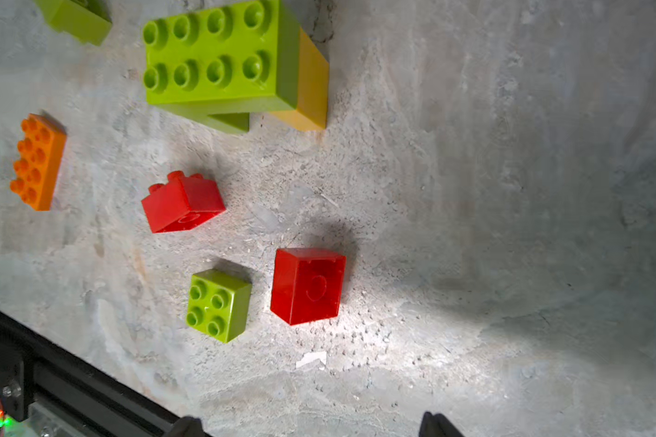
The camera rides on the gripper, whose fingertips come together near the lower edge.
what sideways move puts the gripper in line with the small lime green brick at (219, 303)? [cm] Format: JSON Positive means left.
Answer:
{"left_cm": 5.1}
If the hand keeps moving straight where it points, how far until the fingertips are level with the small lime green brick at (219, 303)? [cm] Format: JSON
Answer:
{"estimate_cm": 8.7}
